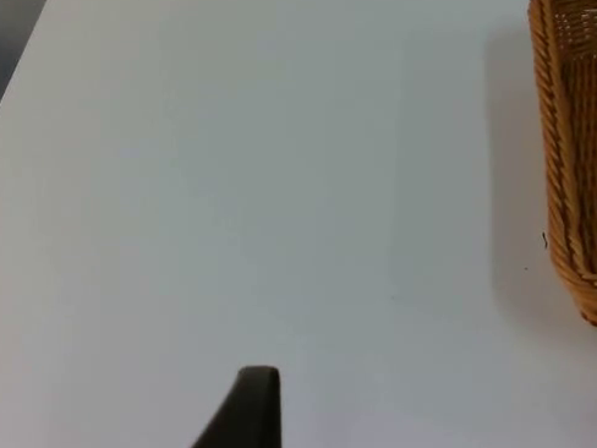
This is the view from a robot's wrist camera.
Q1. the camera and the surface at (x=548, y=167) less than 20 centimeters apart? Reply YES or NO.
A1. NO

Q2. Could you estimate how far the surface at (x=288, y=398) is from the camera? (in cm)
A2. 43.2 centimeters

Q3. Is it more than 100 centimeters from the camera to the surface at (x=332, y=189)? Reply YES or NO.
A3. NO

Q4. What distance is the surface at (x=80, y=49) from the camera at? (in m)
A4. 0.659 meters

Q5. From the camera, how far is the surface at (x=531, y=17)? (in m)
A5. 0.541 meters

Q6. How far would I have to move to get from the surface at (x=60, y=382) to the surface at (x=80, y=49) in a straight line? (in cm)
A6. 32.8 centimeters

